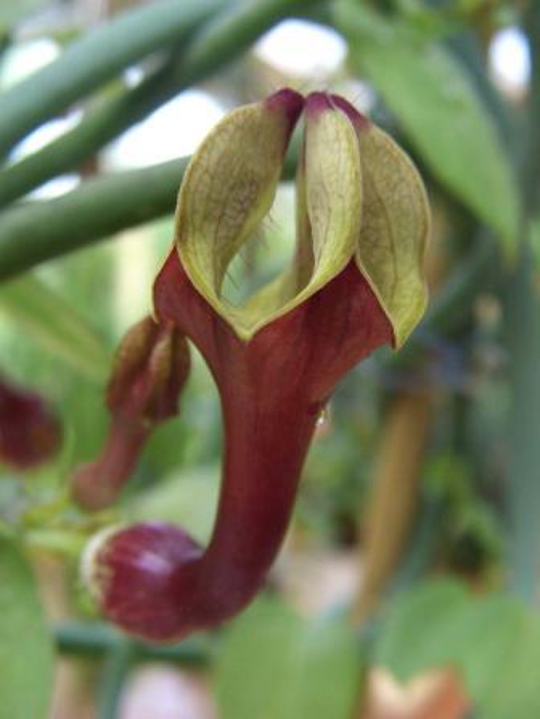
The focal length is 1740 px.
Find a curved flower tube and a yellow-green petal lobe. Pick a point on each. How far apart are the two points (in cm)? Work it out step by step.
Curved flower tube: pixel (270, 341), depth ≈ 12.0 cm
Yellow-green petal lobe: pixel (392, 230), depth ≈ 12.5 cm
Offset across the image ≈ 1.2 cm
Depth offset = 12.5 − 12.0 = 0.5 cm
Total distance = √(offset across the image² + depth offset²) = √(1.2² + 0.5²) = 1.3 cm
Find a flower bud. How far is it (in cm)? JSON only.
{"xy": [135, 406], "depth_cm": 14.6}
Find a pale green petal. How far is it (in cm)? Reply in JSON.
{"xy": [229, 196], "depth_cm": 12.2}
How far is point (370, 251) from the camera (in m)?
0.12
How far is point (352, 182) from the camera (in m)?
0.12
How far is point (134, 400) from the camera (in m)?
0.14
